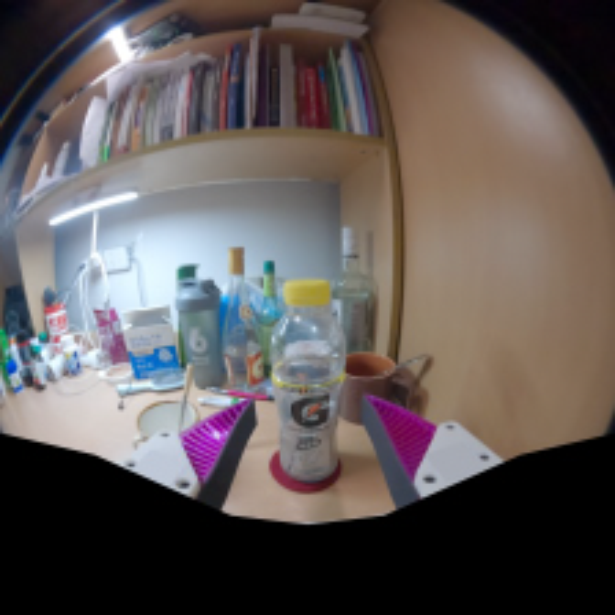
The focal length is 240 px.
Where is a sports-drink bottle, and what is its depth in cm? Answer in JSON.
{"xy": [308, 380], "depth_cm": 19.0}
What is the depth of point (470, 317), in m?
0.25
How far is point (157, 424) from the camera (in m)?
0.25
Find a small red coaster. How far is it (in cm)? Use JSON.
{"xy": [308, 487], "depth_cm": 23.2}
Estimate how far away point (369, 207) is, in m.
0.45
